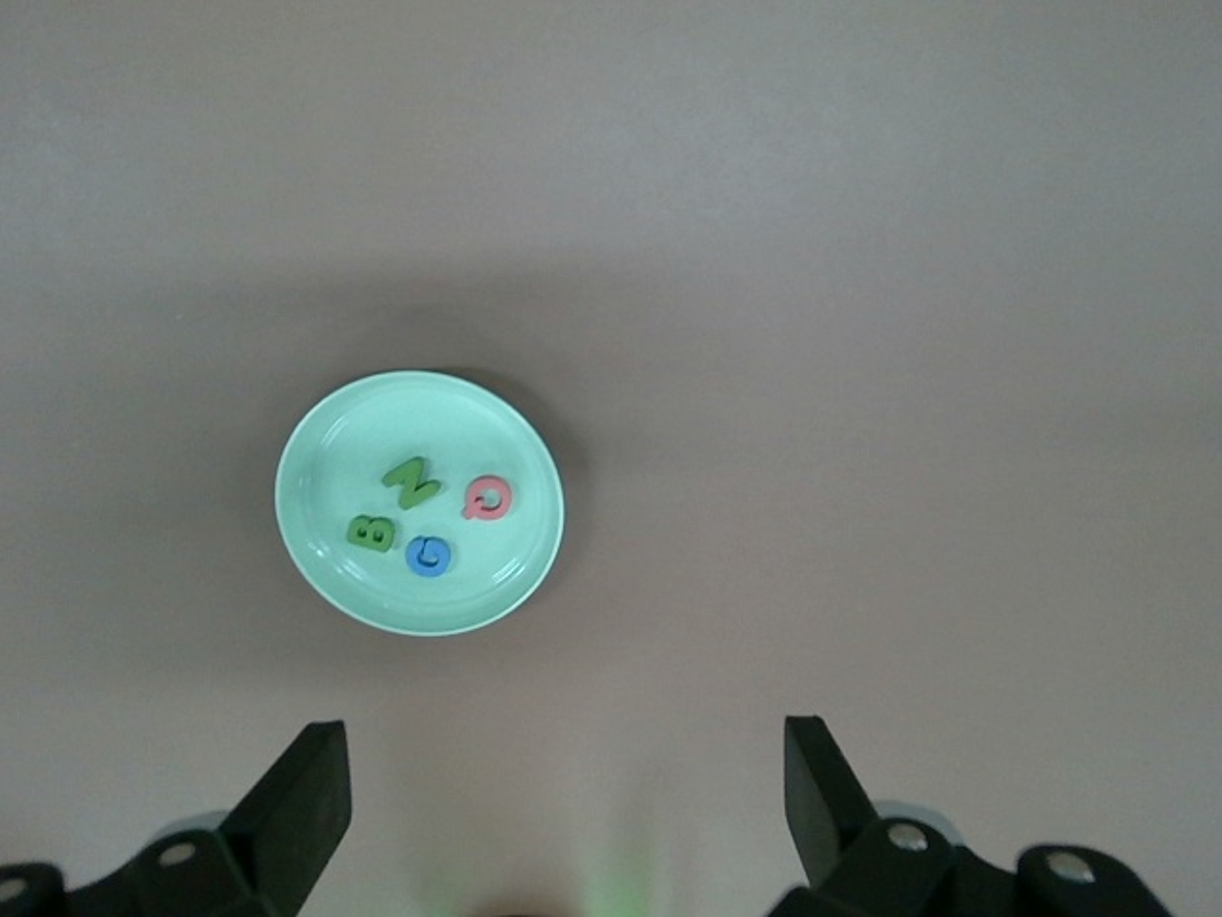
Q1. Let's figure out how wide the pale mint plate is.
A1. 19.7 cm

